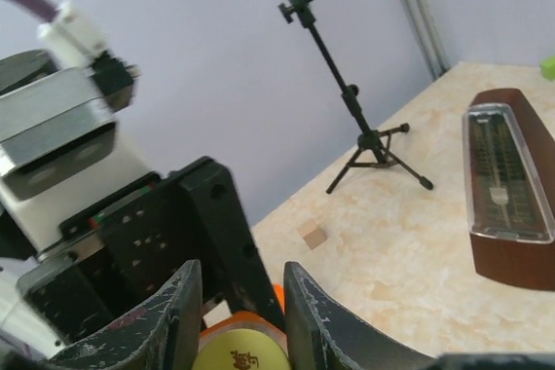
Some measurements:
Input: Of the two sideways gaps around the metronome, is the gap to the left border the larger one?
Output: Yes
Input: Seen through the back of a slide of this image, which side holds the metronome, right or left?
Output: Left
